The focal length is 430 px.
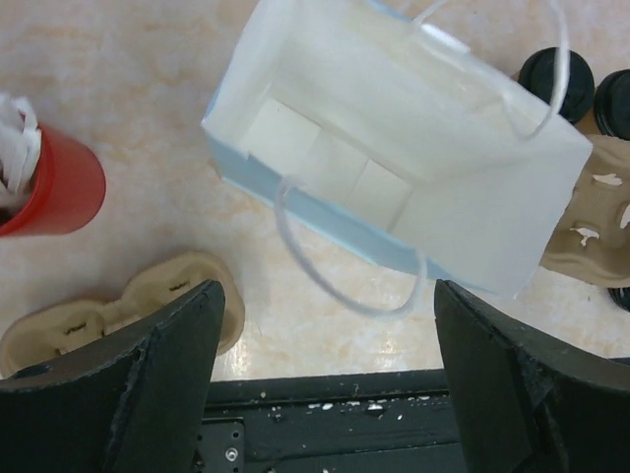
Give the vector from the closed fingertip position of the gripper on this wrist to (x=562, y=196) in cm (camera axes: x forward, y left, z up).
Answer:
(11.0, -15.0, 4.4)

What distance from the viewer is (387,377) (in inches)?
20.71

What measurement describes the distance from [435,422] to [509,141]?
390 millimetres

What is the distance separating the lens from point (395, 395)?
0.528 m

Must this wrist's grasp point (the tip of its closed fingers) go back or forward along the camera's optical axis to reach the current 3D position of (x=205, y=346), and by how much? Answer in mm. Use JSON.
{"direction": "back", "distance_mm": 21}

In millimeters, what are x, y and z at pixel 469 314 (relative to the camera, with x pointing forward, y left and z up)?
(111, -41, -21)

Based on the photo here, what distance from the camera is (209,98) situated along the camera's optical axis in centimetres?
48.0

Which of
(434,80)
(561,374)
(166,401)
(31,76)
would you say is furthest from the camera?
(31,76)

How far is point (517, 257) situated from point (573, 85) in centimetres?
30.8

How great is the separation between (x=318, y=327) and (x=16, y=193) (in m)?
0.326

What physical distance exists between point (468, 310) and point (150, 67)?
1.529 feet

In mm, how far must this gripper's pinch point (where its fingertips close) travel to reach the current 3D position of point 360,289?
374

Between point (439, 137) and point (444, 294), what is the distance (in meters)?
0.247

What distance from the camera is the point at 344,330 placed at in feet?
1.686

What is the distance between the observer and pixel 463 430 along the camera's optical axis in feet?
0.386

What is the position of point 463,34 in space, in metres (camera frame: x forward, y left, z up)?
(0.536, -0.190, 0.258)

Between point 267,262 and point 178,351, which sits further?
point 267,262

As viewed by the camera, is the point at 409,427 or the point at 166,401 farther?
the point at 409,427

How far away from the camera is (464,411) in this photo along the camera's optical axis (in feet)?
0.379

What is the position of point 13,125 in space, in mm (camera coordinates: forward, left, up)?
(285, 200, 73)

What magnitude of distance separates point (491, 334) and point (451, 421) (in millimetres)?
512

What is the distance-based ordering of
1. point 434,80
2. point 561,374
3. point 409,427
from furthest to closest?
1. point 409,427
2. point 434,80
3. point 561,374

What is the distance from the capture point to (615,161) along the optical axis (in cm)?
29.5

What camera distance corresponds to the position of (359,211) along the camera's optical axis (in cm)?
50.6

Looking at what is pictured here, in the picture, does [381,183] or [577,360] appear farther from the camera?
[381,183]

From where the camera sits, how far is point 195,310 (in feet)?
0.391

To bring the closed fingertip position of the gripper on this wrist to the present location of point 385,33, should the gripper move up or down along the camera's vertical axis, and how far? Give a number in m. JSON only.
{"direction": "up", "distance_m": 0.147}
